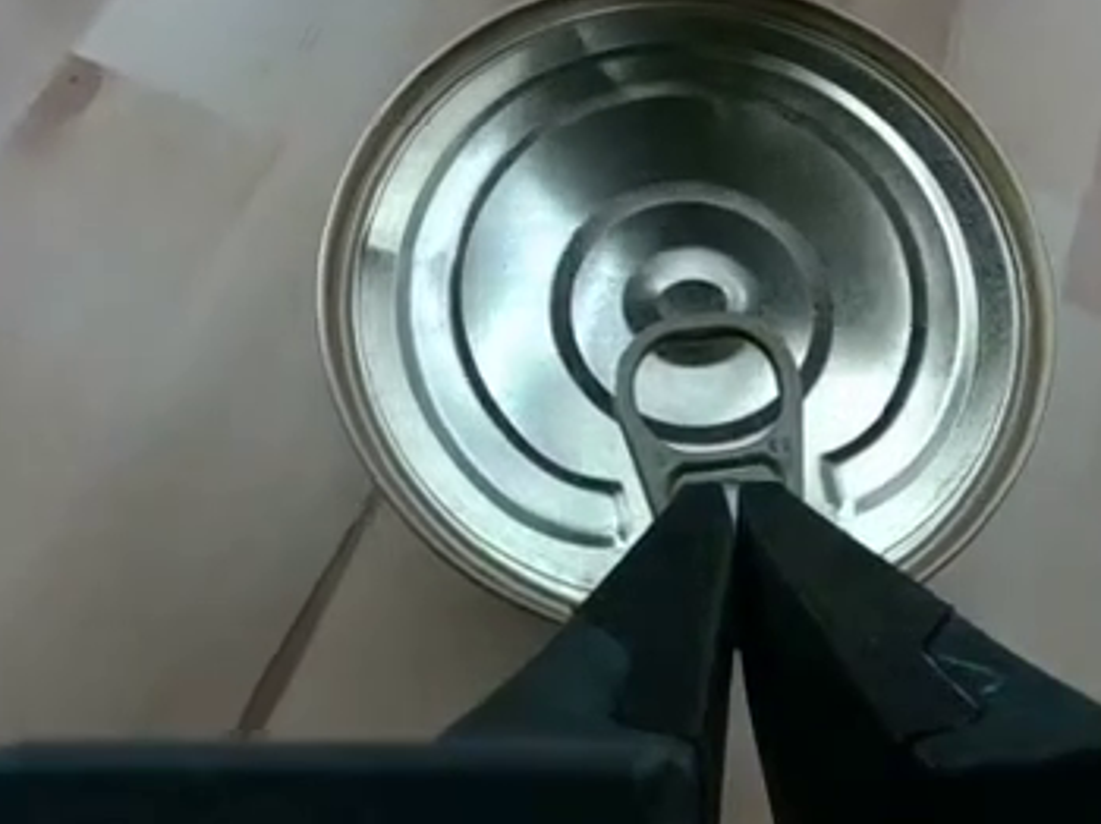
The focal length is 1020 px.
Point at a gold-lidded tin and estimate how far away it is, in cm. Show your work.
Pixel: (671, 152)
Edges: (321, 325), (1038, 250)
Size in the image = sqrt((1038 - 321)**2 + (325 - 250)**2) = 721 px
Actual size ~ 8.2 cm
Depth = focal length * actual size / size in the image = 1020 * 8.2 / 721 = 11.6 cm
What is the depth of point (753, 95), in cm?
11.9
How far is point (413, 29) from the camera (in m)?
0.158
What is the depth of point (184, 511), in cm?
13.1
